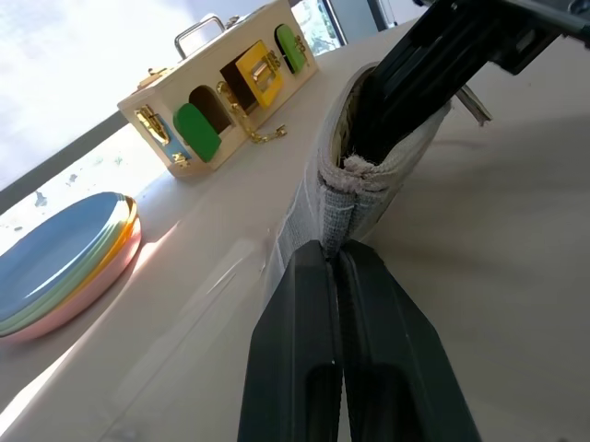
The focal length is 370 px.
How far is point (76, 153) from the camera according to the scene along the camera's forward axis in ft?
2.283

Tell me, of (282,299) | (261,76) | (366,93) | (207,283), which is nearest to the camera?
(282,299)

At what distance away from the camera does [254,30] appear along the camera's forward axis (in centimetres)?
53.4

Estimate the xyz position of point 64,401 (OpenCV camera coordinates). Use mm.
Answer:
(-165, 128, 259)

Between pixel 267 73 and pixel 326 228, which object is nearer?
pixel 326 228

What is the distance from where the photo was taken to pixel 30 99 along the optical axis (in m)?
0.658

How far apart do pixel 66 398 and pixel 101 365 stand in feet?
0.099

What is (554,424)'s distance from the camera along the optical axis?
0.114 metres

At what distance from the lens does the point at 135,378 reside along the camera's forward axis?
23.9cm

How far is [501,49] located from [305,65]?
0.519m

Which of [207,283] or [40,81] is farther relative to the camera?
[40,81]

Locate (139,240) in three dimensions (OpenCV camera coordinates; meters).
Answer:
(-0.171, 0.019, 0.401)

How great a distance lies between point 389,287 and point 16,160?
0.791 metres

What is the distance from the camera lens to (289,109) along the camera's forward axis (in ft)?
1.779

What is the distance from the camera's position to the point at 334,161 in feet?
0.299

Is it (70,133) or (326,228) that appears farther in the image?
(70,133)

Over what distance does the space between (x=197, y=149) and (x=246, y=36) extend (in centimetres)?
19.4

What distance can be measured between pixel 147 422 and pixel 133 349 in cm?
7.5

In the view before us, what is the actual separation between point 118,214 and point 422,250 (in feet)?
1.033

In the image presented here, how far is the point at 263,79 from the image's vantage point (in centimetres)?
52.2

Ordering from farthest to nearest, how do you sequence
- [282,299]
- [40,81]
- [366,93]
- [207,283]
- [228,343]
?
[40,81], [207,283], [228,343], [366,93], [282,299]

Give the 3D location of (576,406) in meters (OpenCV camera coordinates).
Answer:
(0.090, 0.058, 0.115)

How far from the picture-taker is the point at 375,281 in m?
0.075
